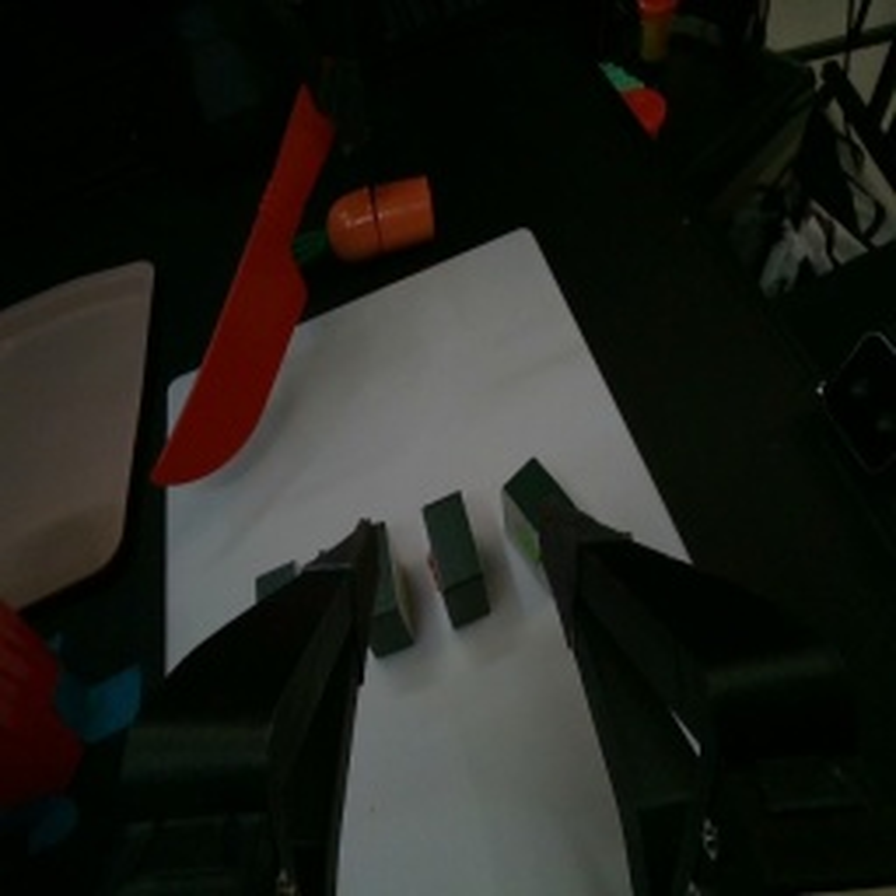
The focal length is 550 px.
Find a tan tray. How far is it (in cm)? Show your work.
Pixel: (71, 355)
Endpoints: (76, 579), (77, 281)
Span in the image = √((77 - 76)² + (579 - 281)²) = 298 px
Actual span ≈ 20.7 cm
Depth = focal length · actual span / span in the image = 550 · 20.7 / 298 = 38.2 cm
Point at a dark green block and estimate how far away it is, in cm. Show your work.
Pixel: (453, 551)
Endpoints: (436, 566), (476, 554)
Span in the image = √((476 - 436)² + (566 - 554)²) = 42 px
Actual span ≈ 1.9 cm
Depth = focal length · actual span / span in the image = 550 · 1.9 / 42 = 24.9 cm
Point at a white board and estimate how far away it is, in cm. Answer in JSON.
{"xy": [477, 771], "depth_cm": 25.0}
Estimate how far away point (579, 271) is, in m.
0.37
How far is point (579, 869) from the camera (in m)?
0.23
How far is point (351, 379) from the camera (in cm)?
36.1
